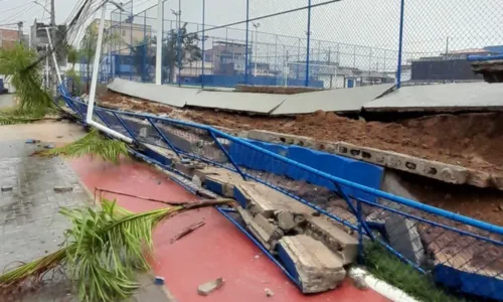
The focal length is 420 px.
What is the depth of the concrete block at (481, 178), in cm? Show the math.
Endpoints: (468, 177), (493, 183)
Real span ≈ 24.2 cm
Apparent span = √((493 - 468)² + (183 - 177)²) = 26 px
Distance = focal length × real span / apparent span = 420 × 24.2 / 26 = 390.9 cm
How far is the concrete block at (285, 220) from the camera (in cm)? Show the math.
Endpoints: (281, 209), (288, 231)
Real span ≈ 21.7 cm
Apparent span = √((288 - 281)² + (231 - 209)²) = 23 px
Distance = focal length × real span / apparent span = 420 × 21.7 / 23 = 396.3 cm
